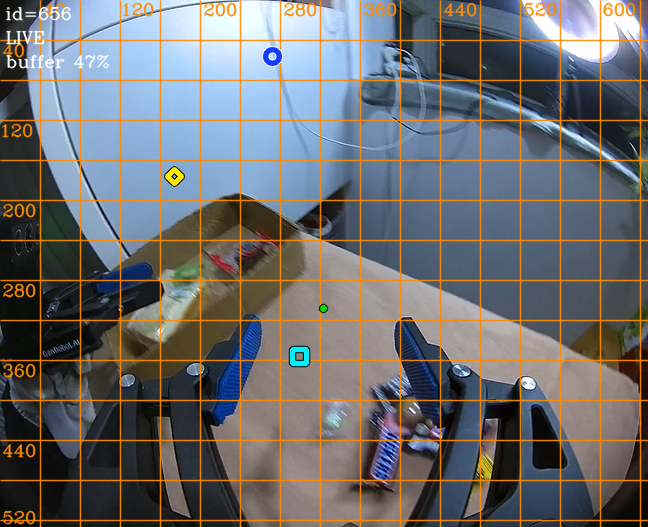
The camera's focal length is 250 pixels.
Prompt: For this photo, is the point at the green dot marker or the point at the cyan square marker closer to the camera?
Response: point at the cyan square marker

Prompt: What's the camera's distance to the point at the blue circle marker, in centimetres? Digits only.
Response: 34.6

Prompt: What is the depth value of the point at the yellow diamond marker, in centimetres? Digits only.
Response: 31.9

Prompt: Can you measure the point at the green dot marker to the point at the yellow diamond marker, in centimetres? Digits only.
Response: 29.5

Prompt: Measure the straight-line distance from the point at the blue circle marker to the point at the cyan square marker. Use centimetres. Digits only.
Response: 48.8

